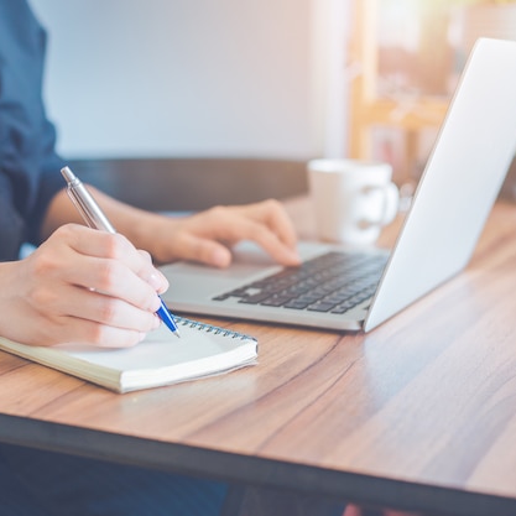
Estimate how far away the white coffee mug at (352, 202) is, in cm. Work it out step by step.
Edge pixels: (310, 197), (398, 197)
Actual size ≈ 11.9 cm
Size in the image = 398 - 310 = 88 px
Focal length ≈ 940 px
Distance = focal length · actual size / size in the image = 940 · 11.9 / 88 = 127.1 cm
